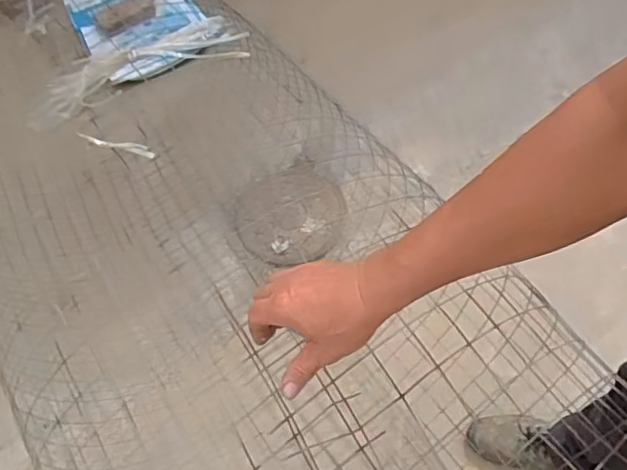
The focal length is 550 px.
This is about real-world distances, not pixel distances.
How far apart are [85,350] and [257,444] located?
42.5 centimetres

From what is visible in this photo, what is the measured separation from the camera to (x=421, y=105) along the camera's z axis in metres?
1.71

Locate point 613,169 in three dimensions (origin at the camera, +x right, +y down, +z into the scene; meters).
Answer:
(0.185, -0.041, 0.349)

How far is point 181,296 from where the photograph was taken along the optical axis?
1.41 m

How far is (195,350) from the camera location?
4.267 ft

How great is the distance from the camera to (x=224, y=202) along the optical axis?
151.1cm

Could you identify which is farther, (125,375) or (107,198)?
(107,198)

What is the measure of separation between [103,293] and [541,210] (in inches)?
46.57

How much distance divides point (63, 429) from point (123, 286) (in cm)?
47.7

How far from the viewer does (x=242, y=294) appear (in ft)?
4.70

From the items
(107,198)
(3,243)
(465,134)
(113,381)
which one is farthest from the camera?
(465,134)

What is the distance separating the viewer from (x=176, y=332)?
4.348 ft

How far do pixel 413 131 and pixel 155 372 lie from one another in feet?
3.41

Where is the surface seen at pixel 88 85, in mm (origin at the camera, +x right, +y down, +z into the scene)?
(-362, -239, 859)

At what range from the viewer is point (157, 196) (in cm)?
147.6

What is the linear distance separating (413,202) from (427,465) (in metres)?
0.53

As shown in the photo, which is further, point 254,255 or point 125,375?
point 254,255

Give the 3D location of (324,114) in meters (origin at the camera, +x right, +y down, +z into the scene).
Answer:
(0.027, -0.327, 1.485)

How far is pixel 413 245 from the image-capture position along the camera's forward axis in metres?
0.42

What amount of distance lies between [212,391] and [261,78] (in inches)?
31.16

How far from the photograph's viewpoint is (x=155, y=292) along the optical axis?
1.39 metres

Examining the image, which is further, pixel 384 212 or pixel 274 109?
pixel 274 109

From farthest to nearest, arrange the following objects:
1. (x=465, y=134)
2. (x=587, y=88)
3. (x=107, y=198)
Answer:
(x=465, y=134), (x=107, y=198), (x=587, y=88)
